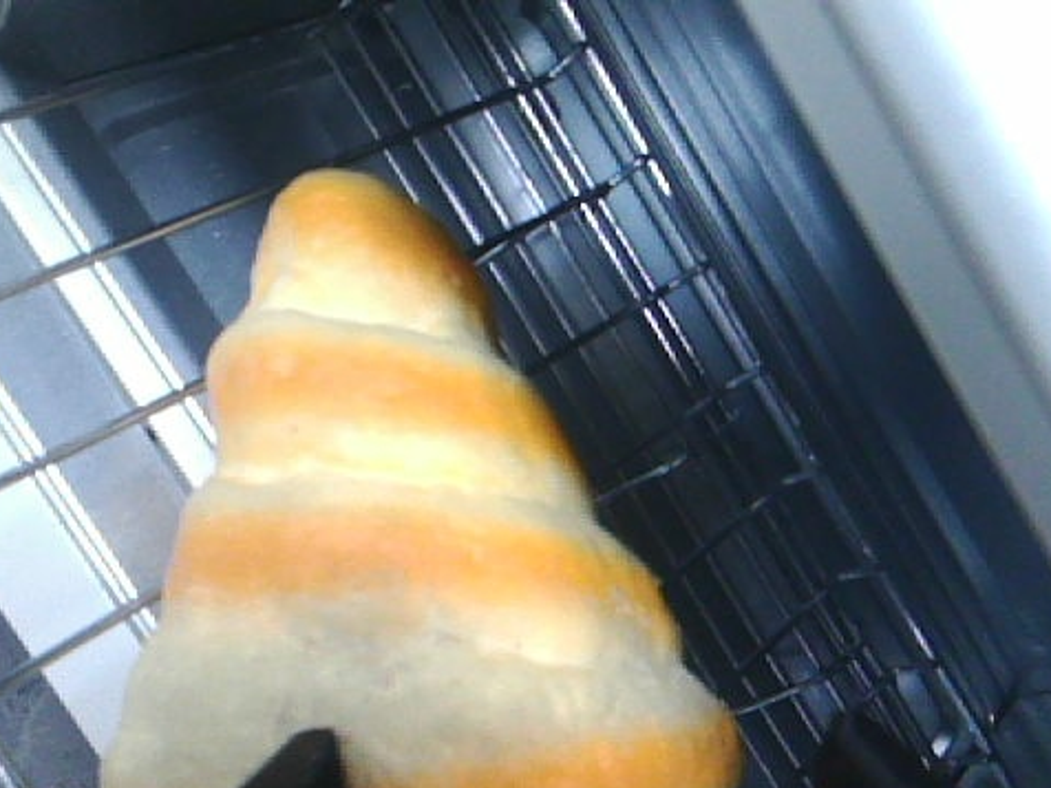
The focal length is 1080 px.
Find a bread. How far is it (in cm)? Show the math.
Location: (396, 574)
Opposite edges: (168, 573), (730, 718)
Size in the image = sqrt((730 - 168)^2 + (718 - 573)^2) = 580 px
Actual size ≈ 6.9 cm
Depth = focal length * actual size / size in the image = 1080 * 6.9 / 580 = 12.8 cm
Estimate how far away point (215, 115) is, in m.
0.239
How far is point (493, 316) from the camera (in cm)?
15.9
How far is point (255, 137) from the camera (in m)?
0.244
